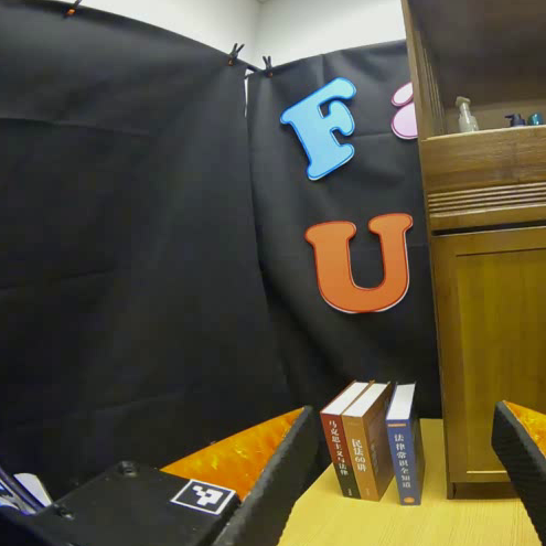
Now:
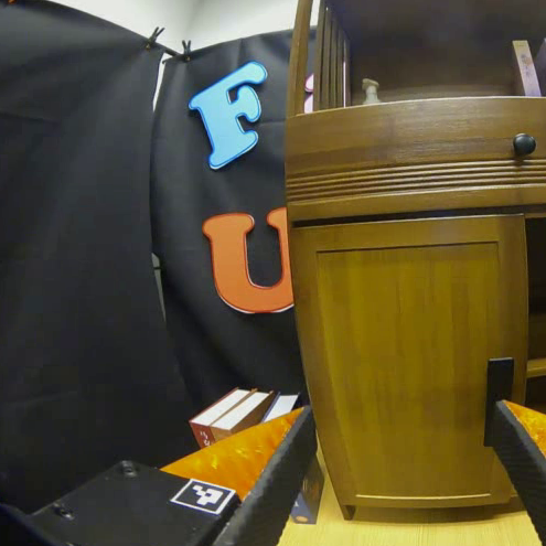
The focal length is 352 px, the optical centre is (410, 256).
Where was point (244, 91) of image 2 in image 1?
[335, 105]
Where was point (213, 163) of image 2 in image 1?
[311, 175]
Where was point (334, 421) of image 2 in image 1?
[462, 404]
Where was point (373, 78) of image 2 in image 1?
[465, 95]
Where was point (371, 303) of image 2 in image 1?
[502, 298]
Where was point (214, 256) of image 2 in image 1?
[318, 261]
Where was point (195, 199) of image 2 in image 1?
[296, 208]
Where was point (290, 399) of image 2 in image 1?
[408, 388]
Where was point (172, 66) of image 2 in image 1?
[256, 81]
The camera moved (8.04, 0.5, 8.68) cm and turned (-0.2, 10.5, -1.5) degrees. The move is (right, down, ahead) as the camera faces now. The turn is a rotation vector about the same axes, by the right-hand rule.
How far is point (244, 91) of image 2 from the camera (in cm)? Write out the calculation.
Match in image 1: (335, 105)
Lens distortion: too large to triangulate
Depth ~ 82.1 cm
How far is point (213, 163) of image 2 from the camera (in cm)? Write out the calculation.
Match in image 1: (311, 175)
Lens distortion: too large to triangulate
Depth ~ 82.7 cm
